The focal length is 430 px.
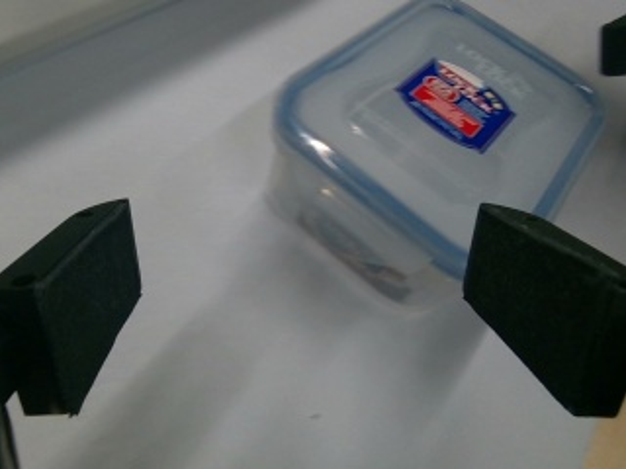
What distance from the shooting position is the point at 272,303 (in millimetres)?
154

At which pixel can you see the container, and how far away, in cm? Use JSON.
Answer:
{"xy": [435, 147], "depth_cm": 14.0}

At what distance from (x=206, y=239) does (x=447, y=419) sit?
107 millimetres

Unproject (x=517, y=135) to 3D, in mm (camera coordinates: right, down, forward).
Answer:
(71, -35, 155)

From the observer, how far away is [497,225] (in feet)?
0.31

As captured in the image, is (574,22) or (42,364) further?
(574,22)

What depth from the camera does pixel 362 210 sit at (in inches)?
5.03

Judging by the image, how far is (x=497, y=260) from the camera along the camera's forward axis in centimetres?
9.4

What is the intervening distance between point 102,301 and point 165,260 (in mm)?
71

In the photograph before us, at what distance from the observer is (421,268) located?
0.13 meters

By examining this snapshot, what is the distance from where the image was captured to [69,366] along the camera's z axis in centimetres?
7.0

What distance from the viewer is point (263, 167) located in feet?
0.61

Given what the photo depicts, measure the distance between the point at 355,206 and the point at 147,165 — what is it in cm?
9.4

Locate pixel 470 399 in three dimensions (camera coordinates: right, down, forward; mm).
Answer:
(55, 59, 156)

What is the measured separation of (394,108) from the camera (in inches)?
5.70

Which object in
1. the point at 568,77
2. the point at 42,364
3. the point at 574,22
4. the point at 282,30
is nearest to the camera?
the point at 42,364

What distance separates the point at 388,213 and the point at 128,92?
137mm

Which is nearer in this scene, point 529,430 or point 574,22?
point 529,430
